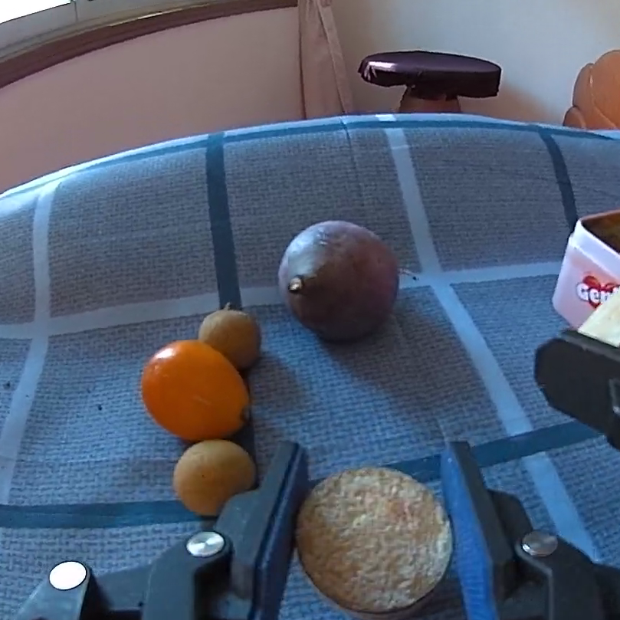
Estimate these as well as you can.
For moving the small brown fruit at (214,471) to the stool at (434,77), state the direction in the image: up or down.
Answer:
up
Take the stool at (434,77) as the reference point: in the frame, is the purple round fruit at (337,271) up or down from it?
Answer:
down
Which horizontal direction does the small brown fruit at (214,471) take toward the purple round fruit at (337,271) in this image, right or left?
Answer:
right
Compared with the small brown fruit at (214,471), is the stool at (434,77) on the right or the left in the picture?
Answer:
right
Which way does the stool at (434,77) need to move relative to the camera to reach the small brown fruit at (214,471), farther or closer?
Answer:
closer
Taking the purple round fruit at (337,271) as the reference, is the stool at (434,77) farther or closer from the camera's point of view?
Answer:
farther
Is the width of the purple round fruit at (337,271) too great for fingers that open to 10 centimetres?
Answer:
no
